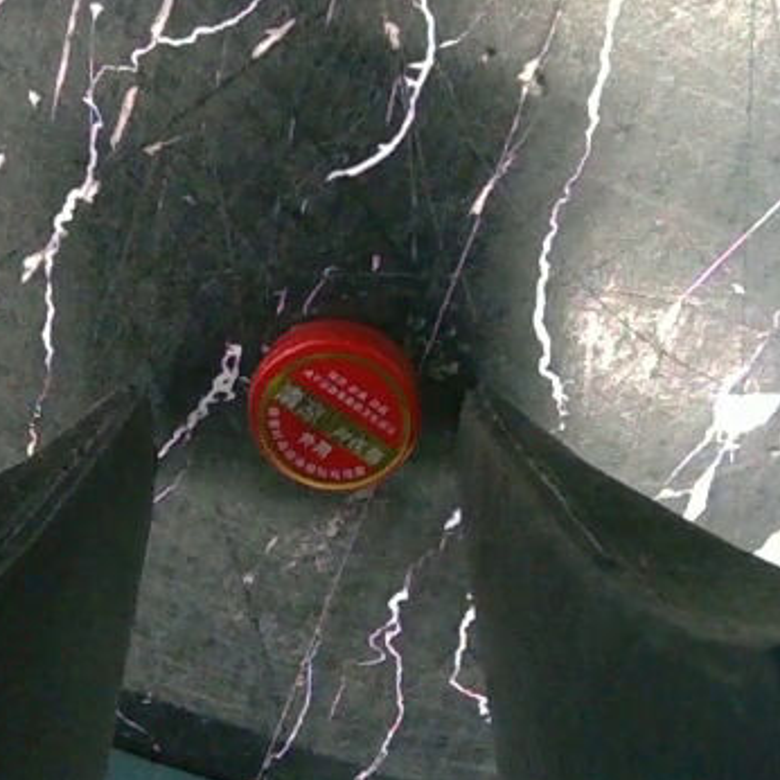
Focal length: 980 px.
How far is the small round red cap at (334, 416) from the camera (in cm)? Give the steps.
Physical size ≈ 2.7 cm
Opposite edges: (334, 318), (334, 492)
Size in the image = 492 - 318 = 174 px
Distance from the camera = focal length * physical size / size in the image = 980 * 2.7 / 174 = 15.2 cm
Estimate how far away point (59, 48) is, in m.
0.137
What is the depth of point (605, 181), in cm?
13.7
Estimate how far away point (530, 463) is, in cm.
10.8
